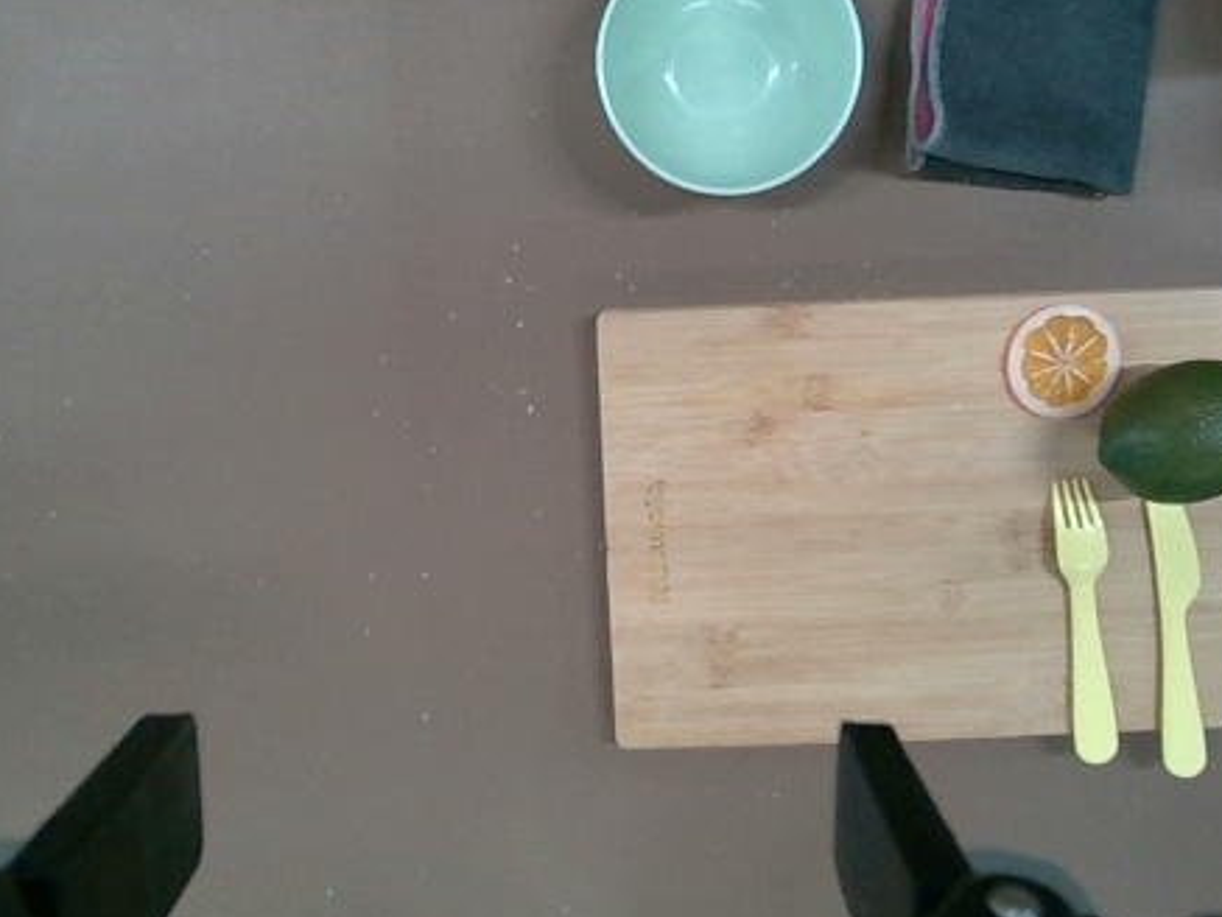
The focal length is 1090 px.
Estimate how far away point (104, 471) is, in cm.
58.4
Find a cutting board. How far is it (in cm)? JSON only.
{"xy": [873, 518], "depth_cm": 56.0}
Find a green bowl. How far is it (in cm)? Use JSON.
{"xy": [725, 54], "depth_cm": 52.5}
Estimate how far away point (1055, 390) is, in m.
0.543
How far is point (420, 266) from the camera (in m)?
0.561
